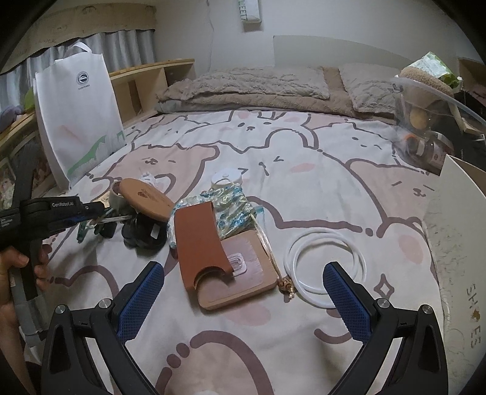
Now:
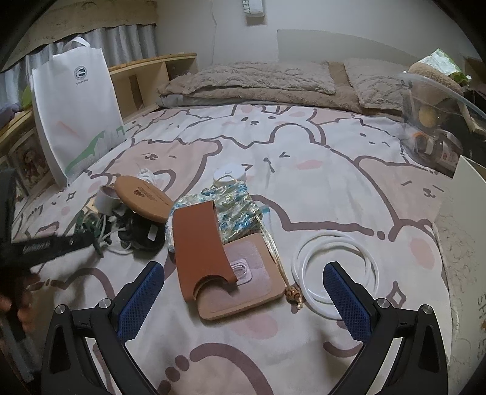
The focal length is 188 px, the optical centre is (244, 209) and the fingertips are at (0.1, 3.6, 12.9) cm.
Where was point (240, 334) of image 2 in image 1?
[235, 322]
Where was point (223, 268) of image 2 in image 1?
[221, 261]
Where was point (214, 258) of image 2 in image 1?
[213, 252]
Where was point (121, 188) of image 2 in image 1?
[125, 189]
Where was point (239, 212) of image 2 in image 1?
[235, 211]
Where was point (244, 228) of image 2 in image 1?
[239, 225]
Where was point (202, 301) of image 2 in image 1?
[201, 291]
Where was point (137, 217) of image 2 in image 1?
[141, 216]
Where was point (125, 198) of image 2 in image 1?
[130, 199]
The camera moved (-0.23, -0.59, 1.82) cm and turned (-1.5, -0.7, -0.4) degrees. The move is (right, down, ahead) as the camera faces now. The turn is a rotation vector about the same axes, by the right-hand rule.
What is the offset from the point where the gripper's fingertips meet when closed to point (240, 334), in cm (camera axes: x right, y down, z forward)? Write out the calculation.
Match in image 1: (235, 322)
Lens distortion: too large to triangulate
Depth by eye: about 12.5 cm
Right of the camera: about -0.4 cm
Down from the camera: about 10.0 cm
From the fingertips = (right, down, depth) - fingertips = (-0.4, 10.0, 12.5) - (0.1, 3.6, 12.9) = (-0.5, 6.4, -0.4) cm
Would closing now pinch that exact spot? no
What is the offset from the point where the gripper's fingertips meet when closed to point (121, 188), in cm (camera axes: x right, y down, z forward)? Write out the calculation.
Match in image 1: (125, 189)
Lens distortion: too large to triangulate
Depth by eye: about 18.0 cm
Right of the camera: about -14.1 cm
Down from the camera: about -2.4 cm
From the fingertips = (right, down, depth) - fingertips = (-14.1, -2.4, 18.0) - (0.1, 3.6, 12.9) = (-14.2, -6.0, 5.1) cm
Would closing now pinch that exact spot? no
